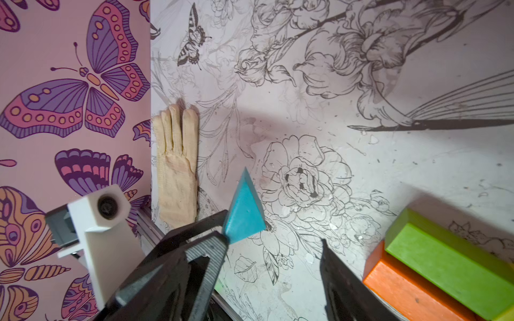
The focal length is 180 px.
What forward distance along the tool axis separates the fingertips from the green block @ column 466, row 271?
0.012 meters
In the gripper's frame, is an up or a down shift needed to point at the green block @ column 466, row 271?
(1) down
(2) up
1
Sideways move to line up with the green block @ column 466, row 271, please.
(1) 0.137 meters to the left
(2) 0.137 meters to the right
2
